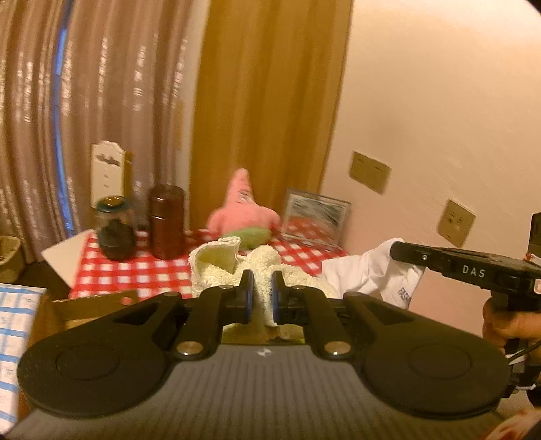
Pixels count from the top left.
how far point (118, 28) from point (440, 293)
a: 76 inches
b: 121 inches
a
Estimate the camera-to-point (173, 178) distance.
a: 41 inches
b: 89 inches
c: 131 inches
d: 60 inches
d
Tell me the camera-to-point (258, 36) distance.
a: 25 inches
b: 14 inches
a
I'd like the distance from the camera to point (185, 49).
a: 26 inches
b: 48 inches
b
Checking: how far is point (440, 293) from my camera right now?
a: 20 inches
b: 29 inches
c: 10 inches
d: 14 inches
a
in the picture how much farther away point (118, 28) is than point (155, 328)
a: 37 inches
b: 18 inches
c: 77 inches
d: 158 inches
a
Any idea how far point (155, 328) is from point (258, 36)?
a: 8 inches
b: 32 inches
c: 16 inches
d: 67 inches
b
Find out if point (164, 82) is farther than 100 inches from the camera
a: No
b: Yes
a
